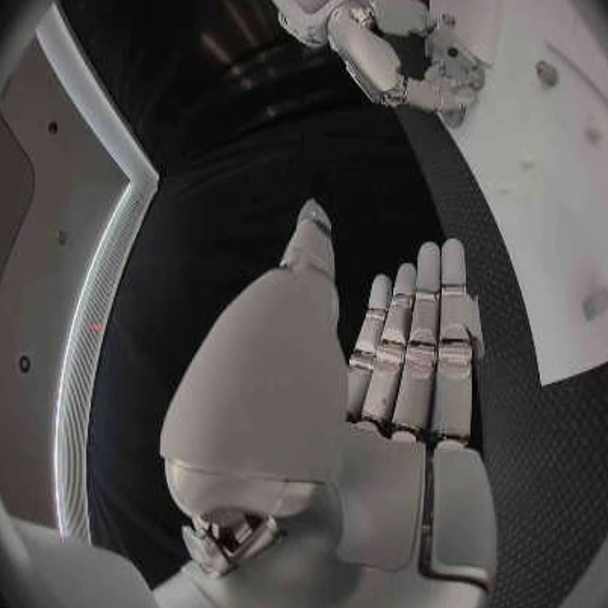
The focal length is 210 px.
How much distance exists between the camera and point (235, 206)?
103.3 centimetres

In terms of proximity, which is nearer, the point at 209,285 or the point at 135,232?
the point at 209,285

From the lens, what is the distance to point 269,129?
1196 millimetres

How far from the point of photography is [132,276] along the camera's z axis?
116.1cm

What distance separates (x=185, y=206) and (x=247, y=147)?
20.42 inches

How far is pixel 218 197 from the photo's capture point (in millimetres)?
1115

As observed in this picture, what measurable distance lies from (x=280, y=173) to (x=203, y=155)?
85.5 centimetres

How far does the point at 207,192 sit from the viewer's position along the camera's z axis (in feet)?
3.85

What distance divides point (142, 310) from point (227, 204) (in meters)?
0.69

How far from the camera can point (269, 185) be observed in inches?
39.42

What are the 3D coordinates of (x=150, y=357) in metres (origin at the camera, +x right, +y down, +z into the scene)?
(-0.768, 0.214, 0.863)

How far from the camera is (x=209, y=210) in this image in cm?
109.6

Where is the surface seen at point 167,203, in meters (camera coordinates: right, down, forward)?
(-1.047, -0.604, 1.314)

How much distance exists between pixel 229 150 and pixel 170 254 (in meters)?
0.73

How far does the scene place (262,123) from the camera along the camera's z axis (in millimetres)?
1162

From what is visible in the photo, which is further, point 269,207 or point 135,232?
point 135,232

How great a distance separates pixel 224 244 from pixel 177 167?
3.588 ft

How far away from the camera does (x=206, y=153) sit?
135.5 cm

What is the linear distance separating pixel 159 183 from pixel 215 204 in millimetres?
946

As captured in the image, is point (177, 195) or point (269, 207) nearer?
point (269, 207)

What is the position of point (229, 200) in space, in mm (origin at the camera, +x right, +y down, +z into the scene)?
(-424, -463, 1070)
